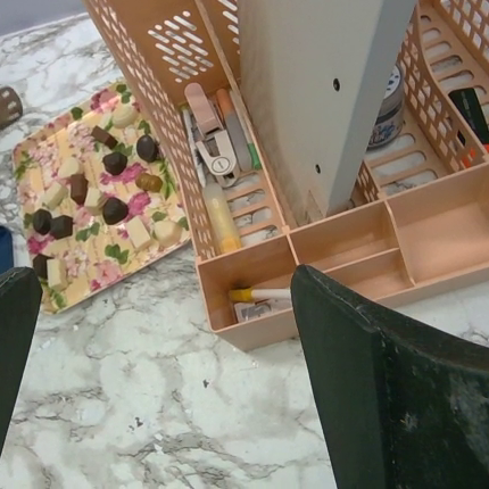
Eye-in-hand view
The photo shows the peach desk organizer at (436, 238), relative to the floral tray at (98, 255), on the right.
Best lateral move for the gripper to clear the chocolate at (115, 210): right.
